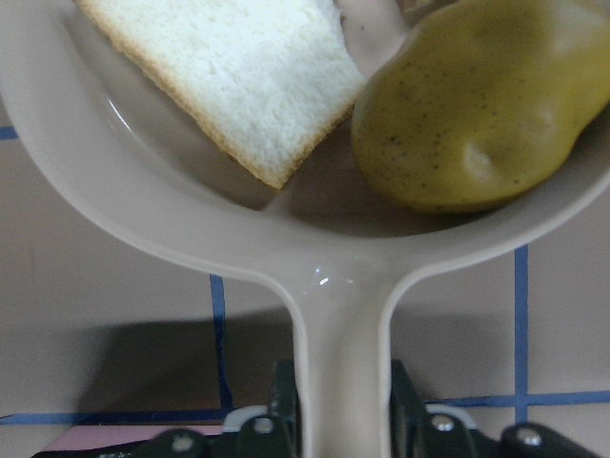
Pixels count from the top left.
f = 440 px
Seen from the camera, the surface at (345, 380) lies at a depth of 4.9 inches.
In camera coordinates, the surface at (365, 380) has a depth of 4.8 inches.
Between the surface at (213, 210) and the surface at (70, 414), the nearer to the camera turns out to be the surface at (213, 210).
